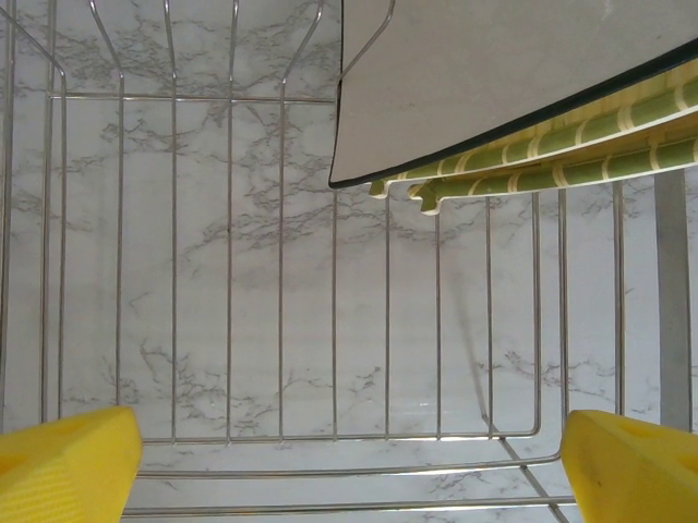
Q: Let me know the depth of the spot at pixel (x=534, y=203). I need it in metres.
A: 0.277 m
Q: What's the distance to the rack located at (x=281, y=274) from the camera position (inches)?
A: 10.5 in
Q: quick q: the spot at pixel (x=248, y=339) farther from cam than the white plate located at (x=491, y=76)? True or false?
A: true
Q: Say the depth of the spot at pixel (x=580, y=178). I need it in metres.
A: 0.177 m
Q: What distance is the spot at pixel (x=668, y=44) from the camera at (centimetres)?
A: 9.8 cm
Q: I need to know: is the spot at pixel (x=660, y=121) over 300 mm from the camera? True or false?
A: false
